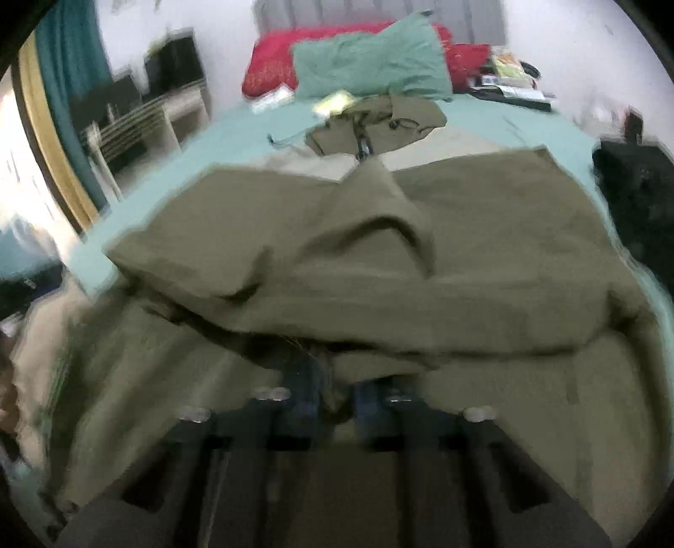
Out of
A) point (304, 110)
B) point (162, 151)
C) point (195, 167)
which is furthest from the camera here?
point (162, 151)

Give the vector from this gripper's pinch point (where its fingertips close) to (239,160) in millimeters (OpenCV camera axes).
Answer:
(-200, -288, 351)

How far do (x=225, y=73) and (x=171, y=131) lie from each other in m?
0.538

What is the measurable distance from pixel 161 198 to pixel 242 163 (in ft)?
0.645

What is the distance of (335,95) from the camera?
0.581 meters

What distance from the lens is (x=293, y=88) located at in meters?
0.891

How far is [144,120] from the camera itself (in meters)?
1.023

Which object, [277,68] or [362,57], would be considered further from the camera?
[277,68]

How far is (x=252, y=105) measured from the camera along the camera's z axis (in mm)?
910

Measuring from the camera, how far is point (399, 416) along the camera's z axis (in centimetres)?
6.8

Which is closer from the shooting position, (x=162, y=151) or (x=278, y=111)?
(x=278, y=111)

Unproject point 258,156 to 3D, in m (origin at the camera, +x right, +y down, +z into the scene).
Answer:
(-0.152, -0.252, 0.469)

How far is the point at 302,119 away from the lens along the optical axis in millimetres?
631

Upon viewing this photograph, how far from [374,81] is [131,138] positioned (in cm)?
137.5

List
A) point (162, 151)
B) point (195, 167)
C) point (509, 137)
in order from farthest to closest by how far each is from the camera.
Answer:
point (162, 151)
point (195, 167)
point (509, 137)

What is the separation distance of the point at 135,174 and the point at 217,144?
1113mm

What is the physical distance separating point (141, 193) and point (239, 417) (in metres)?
0.710

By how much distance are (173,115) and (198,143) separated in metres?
0.890

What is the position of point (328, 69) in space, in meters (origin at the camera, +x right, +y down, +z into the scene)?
(-0.021, -0.768, 0.716)

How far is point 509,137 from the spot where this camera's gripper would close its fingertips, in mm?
593

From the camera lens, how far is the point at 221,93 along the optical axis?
1320 mm

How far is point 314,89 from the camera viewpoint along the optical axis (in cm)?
77.5

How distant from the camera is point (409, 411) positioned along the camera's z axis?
7.0 centimetres

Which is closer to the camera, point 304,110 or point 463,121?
point 463,121

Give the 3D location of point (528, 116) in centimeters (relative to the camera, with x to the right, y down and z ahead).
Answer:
(60.8, -51.4, 51.9)

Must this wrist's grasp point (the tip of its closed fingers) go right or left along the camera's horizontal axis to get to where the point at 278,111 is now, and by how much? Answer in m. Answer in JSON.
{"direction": "left", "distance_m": 0.202}
